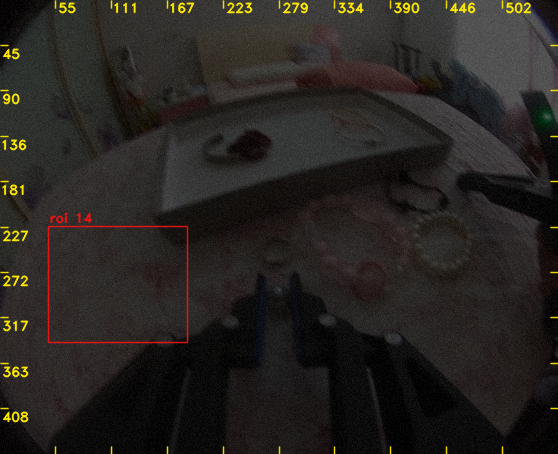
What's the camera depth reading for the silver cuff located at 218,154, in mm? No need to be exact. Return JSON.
{"value_mm": 228}
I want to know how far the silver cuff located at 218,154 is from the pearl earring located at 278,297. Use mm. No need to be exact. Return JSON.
{"value_mm": 179}
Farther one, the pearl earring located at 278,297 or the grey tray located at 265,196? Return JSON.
{"value": "grey tray"}
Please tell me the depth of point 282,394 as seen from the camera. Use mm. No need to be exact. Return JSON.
{"value_mm": 87}
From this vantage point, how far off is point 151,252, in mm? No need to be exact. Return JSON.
{"value_mm": 150}
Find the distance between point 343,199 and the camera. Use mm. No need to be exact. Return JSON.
{"value_mm": 163}
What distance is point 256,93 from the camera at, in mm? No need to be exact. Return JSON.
{"value_mm": 1296}
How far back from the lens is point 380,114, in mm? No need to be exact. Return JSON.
{"value_mm": 285}
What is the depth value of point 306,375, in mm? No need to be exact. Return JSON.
{"value_mm": 93}
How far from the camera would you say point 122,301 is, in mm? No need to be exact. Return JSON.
{"value_mm": 123}
